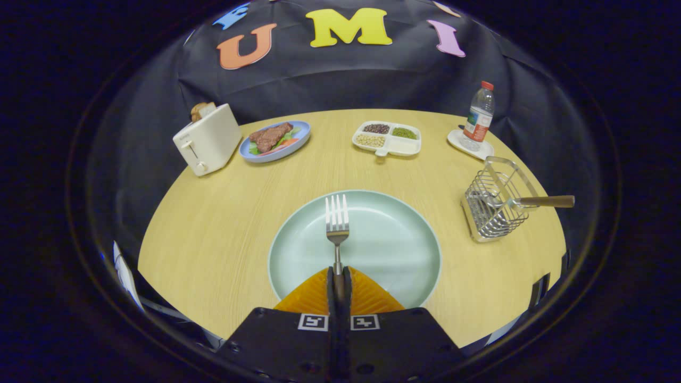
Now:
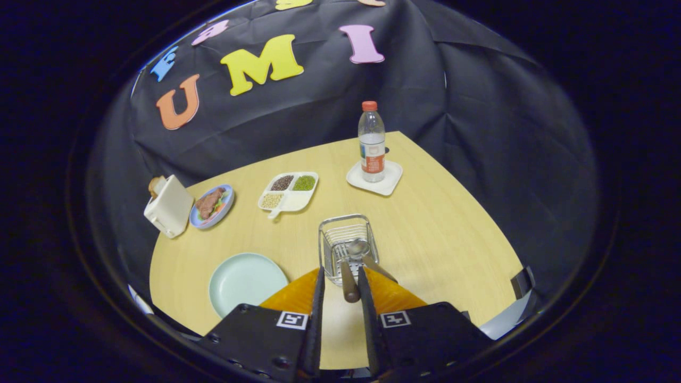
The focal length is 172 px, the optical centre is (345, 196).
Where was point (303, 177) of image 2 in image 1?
[400, 129]
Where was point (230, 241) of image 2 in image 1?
[307, 178]
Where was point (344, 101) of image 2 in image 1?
[425, 79]
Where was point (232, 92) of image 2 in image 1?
[312, 44]
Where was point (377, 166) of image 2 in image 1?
[481, 135]
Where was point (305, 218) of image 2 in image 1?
[417, 165]
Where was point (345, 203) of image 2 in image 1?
[452, 161]
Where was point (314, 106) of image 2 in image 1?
[397, 74]
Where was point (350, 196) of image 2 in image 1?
[455, 156]
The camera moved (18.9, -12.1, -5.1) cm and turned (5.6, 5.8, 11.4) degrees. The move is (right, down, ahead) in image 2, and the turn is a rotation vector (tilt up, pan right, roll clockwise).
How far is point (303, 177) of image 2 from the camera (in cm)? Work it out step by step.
Same point in image 1: (400, 129)
Lens distortion: too large to triangulate
Depth ≈ 48.9 cm
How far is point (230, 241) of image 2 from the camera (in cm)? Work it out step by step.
Same point in image 1: (307, 178)
Lens distortion: too large to triangulate
Depth ≈ 34.8 cm
